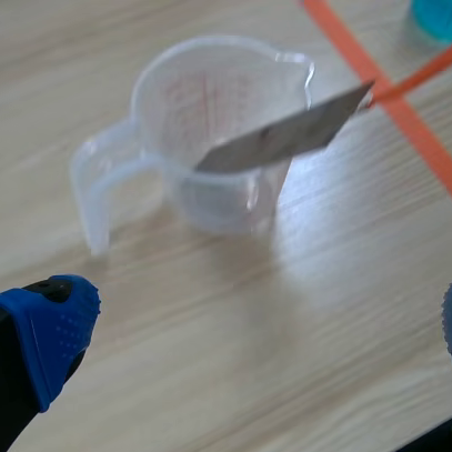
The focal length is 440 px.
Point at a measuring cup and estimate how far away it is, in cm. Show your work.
Pixel: (212, 89)
Endpoints: (180, 43), (207, 230)
Apparent size = √((207 - 180)² + (230 - 43)²) = 189 px
Real size ≈ 11.3 cm
Distance from the camera = focal length · real size / apparent size = 440 · 11.3 / 189 = 26.3 cm
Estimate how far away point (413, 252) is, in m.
0.289
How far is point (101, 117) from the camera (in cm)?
32.8
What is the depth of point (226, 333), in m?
0.270
